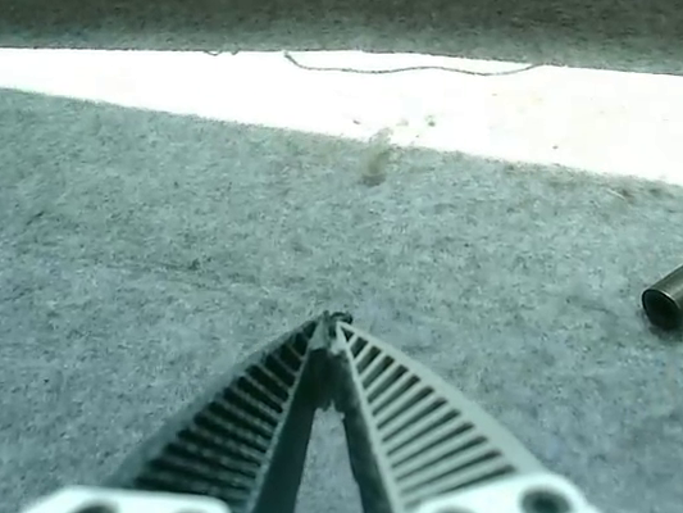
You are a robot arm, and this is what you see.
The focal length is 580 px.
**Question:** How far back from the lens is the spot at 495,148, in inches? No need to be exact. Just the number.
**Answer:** 11

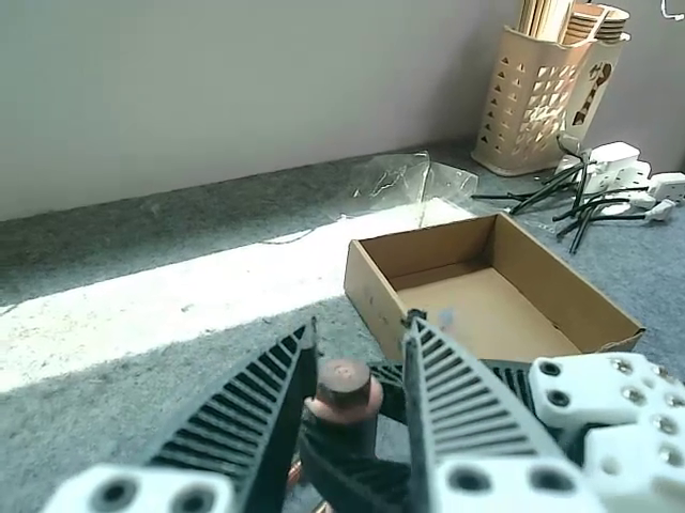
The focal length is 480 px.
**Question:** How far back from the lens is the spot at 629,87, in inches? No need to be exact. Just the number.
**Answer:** 30

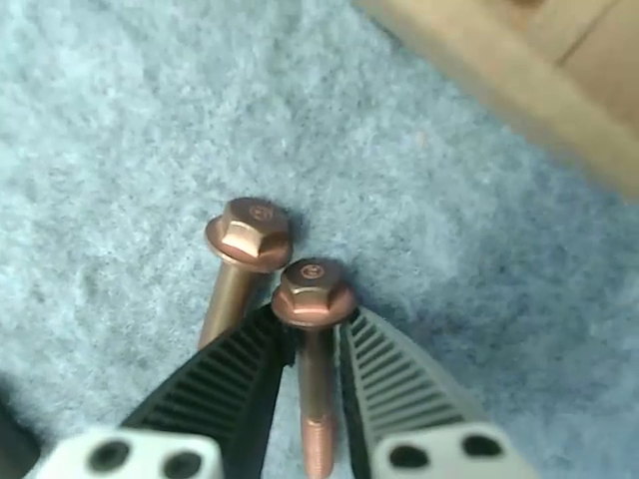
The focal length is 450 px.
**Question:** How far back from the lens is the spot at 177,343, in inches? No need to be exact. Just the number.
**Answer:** 5

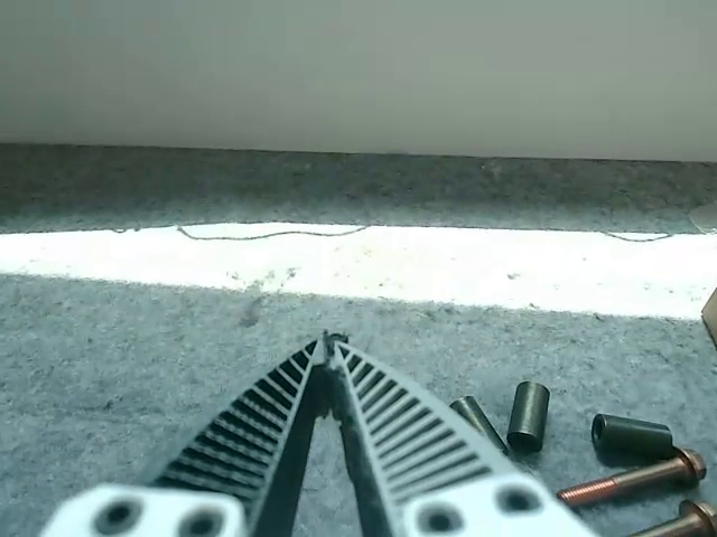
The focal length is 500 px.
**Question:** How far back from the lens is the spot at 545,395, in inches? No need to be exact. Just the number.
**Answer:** 11

